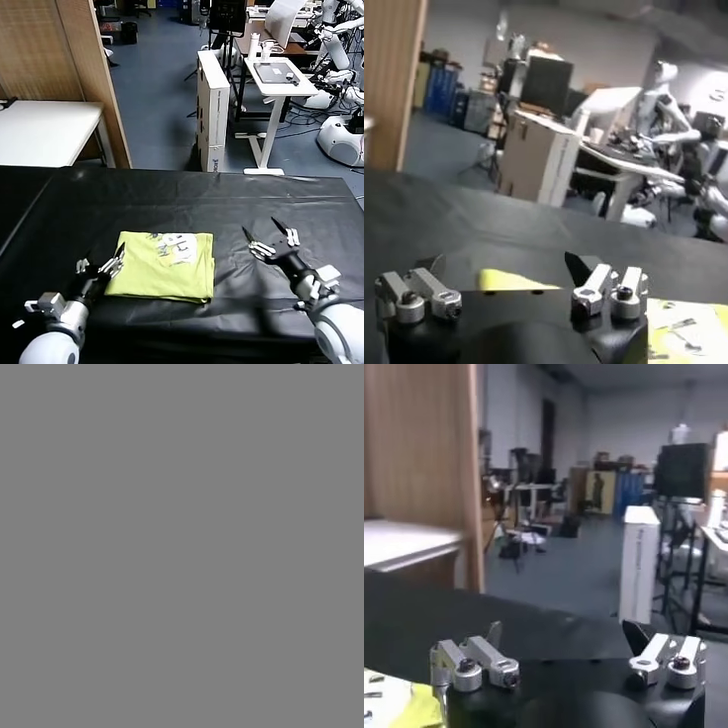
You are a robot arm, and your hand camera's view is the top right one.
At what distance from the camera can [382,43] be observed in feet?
3.375

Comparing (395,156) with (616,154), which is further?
(616,154)

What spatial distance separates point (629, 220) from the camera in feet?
9.845

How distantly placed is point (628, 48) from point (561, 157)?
644.1cm

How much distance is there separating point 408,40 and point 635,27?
6.849 m

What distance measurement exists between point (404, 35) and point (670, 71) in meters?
2.557

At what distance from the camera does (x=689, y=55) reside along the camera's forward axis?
670.4 centimetres

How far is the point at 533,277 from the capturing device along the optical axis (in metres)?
0.380

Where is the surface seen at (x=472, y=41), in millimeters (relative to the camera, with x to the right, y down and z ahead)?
(-1542, -2945, 6627)

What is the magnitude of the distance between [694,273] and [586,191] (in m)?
3.700

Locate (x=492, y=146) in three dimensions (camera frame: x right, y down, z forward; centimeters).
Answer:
(-67.6, -44.3, 406.2)

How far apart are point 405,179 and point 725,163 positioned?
199.7 centimetres

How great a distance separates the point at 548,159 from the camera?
1270mm

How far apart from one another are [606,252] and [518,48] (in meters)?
3.727

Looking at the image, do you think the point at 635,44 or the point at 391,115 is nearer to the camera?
the point at 391,115

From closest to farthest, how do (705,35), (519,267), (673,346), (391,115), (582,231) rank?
1. (673,346)
2. (519,267)
3. (582,231)
4. (391,115)
5. (705,35)

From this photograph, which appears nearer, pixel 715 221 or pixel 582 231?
pixel 582 231

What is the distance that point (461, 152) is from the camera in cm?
434.7

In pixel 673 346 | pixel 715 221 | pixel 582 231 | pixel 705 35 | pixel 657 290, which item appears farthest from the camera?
pixel 705 35

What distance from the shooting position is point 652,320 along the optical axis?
323 mm

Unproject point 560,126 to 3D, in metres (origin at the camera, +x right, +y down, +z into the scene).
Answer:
(0.055, -0.233, 1.408)

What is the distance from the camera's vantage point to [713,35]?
6.556 meters

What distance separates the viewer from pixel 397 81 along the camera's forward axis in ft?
3.238
